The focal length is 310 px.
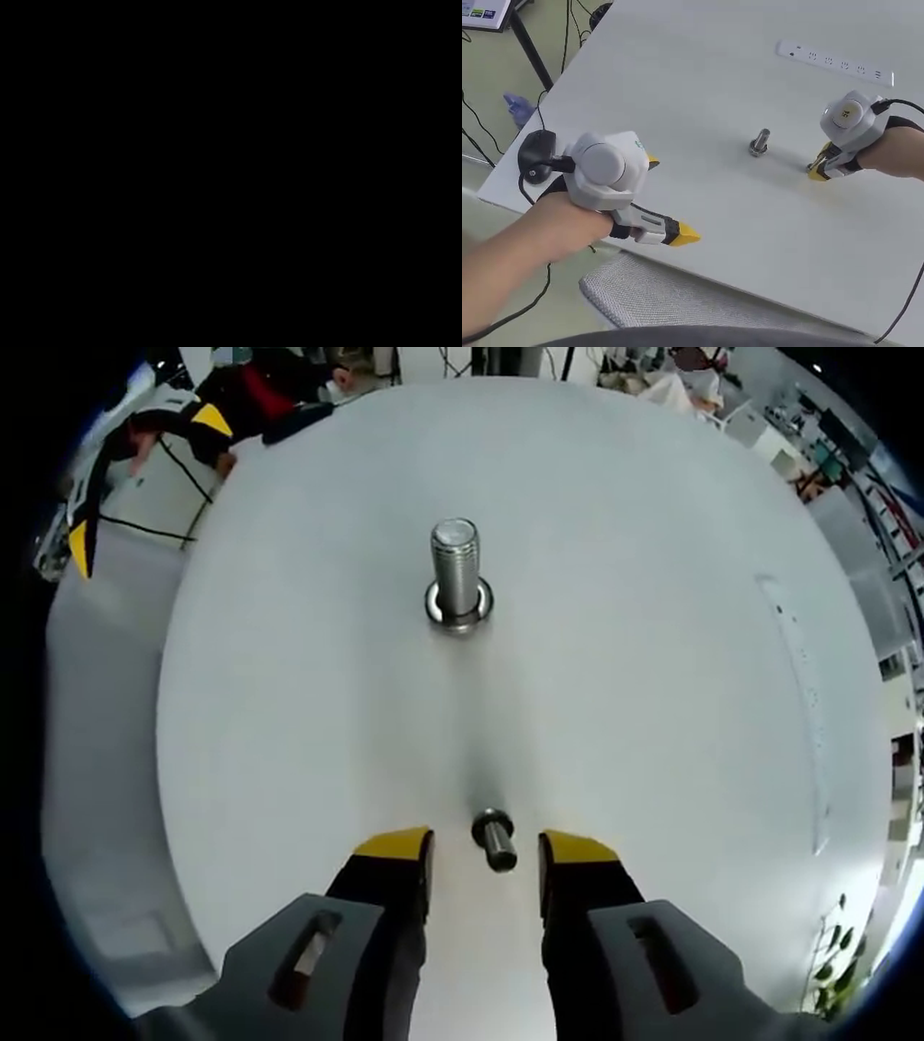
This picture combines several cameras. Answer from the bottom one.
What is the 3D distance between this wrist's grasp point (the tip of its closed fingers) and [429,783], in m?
0.039

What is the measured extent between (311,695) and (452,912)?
14.1 centimetres

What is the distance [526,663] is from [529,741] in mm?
41

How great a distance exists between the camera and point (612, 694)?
0.157 metres

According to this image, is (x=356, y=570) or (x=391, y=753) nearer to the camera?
(x=391, y=753)

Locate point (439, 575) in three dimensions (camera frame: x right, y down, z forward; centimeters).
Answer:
(-1.4, -5.4, 12.3)

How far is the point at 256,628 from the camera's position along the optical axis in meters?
0.168

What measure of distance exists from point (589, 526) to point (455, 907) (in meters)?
0.258

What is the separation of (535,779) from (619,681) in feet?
0.239

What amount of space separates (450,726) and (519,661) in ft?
0.163

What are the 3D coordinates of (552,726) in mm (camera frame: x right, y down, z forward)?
(41, 13, 154)

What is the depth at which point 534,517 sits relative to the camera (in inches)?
7.34

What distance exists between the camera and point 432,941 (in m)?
0.127

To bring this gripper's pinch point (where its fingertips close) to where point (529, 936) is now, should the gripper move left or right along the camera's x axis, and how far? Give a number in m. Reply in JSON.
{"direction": "right", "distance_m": 0.028}

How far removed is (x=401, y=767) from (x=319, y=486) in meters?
0.253

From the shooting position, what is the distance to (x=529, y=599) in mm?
170

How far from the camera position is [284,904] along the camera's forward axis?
0.423 feet

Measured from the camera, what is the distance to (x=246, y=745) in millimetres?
151

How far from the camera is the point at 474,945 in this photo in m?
0.127

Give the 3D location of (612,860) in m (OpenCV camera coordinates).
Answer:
(0.043, 0.049, 0.078)

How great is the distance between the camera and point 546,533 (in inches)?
7.18

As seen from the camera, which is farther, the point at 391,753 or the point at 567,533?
the point at 567,533

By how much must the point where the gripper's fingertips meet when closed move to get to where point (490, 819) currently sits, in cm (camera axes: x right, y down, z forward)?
(0.5, -0.5, 1.4)

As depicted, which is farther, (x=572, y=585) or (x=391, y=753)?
(x=572, y=585)

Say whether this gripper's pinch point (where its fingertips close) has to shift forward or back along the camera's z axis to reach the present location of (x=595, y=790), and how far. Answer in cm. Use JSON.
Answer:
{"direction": "forward", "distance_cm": 2.1}
